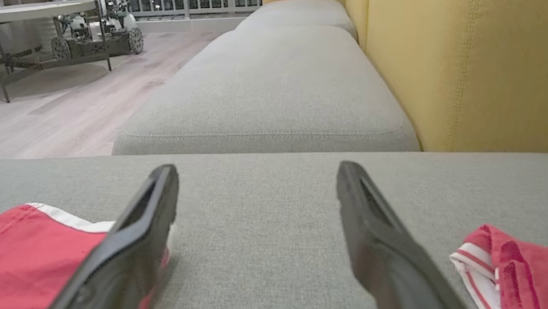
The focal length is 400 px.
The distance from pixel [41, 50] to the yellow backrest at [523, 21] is 377 centimetres.
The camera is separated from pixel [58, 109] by 193 centimetres.
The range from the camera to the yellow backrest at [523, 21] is 55 centimetres.
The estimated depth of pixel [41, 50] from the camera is 335 centimetres.
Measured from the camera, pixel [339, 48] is 118 centimetres away.
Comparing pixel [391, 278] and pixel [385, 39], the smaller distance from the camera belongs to pixel [391, 278].
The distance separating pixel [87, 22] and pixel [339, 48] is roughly 250 centimetres.
